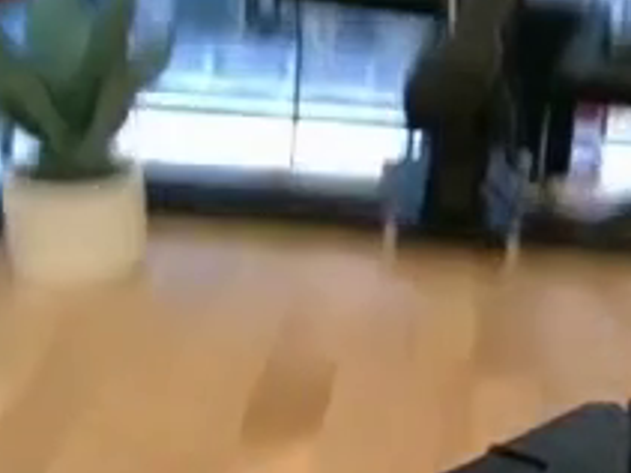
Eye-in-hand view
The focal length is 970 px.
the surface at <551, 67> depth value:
47.4 inches
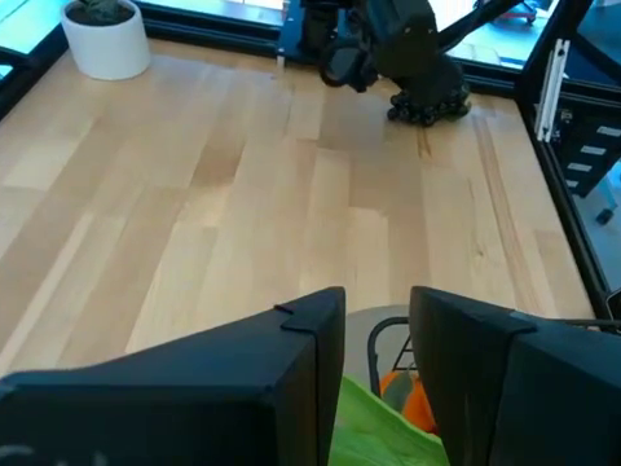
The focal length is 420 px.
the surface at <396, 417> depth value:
11.1 inches
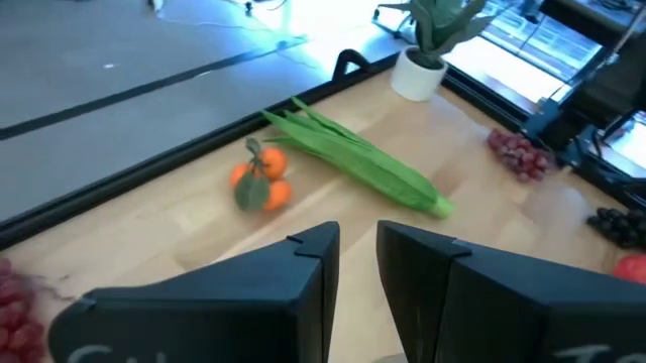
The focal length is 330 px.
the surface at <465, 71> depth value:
30.8 inches
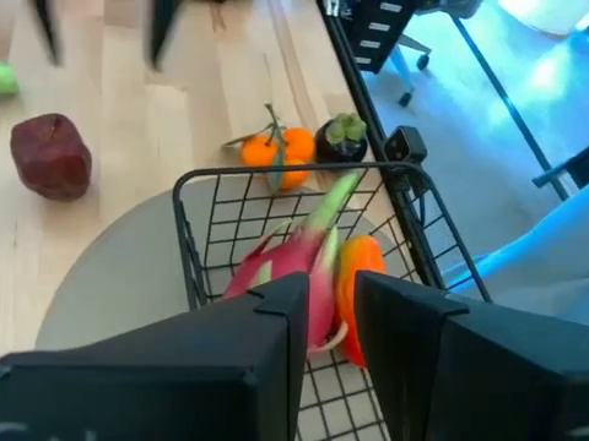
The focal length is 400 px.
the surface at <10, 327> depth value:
12.0 inches
